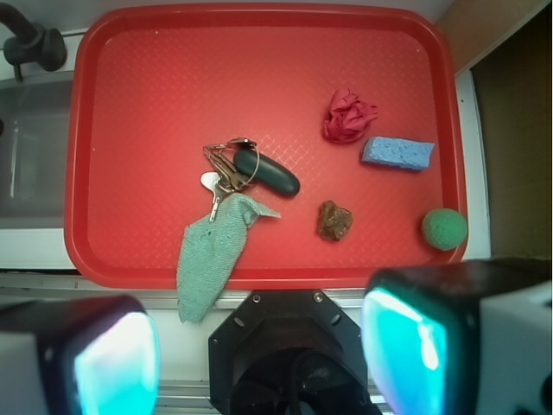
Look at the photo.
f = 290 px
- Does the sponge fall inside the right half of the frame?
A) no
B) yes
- B)
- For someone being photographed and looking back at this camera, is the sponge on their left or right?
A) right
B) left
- B)
